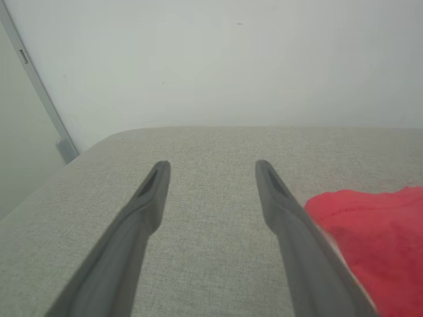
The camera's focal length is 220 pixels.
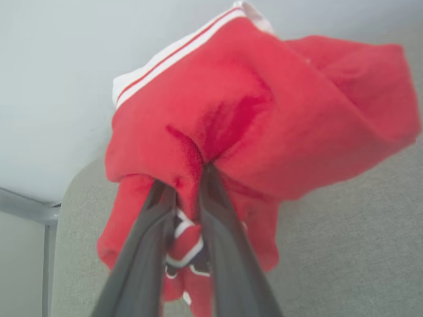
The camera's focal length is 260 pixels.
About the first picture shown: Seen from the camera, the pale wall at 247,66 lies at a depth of 491 mm.
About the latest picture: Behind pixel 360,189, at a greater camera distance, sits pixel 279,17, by 163 mm.
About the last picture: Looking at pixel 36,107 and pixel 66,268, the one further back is pixel 36,107.
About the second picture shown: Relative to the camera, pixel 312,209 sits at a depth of 254 mm.
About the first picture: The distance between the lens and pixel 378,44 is 403 mm.
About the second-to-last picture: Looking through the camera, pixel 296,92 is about 496 mm away.
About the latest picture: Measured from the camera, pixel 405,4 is 425 mm away.
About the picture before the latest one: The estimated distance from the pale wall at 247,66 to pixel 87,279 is 512 mm.
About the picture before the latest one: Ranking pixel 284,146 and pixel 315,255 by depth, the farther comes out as pixel 284,146.
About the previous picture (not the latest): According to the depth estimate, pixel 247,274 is 172 mm from the camera.
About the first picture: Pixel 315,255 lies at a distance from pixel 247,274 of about 129 mm.
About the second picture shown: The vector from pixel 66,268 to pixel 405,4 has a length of 655 mm.
